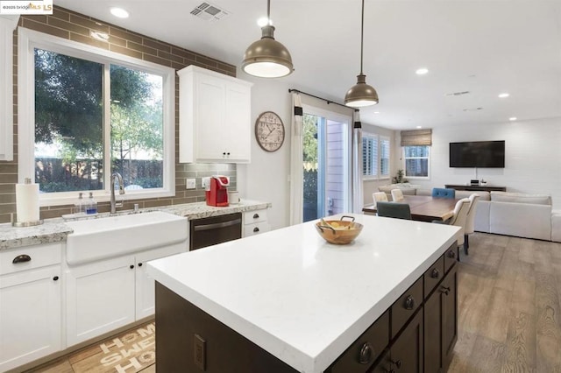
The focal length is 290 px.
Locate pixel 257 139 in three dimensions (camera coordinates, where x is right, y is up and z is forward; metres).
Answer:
(-0.32, 0.65, 4.03)

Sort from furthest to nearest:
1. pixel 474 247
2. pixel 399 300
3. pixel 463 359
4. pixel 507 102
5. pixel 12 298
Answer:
pixel 507 102
pixel 474 247
pixel 463 359
pixel 12 298
pixel 399 300

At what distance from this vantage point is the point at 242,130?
342 cm

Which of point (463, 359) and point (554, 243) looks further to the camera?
point (554, 243)

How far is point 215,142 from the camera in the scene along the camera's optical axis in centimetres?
315

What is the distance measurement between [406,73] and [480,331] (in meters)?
3.22

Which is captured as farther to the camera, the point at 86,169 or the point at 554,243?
the point at 554,243

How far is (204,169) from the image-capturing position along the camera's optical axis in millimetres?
3412

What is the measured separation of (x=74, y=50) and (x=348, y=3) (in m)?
2.33

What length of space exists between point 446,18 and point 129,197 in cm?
333

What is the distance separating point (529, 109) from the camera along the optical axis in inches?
253

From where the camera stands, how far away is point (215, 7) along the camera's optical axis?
7.92 feet

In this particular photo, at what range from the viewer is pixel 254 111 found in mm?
3980

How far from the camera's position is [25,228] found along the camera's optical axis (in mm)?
2010

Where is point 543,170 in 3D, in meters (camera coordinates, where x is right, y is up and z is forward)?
(7.11, 0.44, 7.86)

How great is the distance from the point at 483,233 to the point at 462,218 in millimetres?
2653

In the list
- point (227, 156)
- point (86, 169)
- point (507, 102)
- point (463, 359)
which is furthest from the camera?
point (507, 102)

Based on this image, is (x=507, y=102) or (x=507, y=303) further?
(x=507, y=102)

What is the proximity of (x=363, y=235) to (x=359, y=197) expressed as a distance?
4.63 metres

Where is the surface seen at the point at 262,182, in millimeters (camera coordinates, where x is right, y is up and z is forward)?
(-255, 56, 4133)

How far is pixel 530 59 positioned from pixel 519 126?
19.3ft

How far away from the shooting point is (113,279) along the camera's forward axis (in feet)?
7.12

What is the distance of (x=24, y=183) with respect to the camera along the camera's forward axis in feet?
6.93
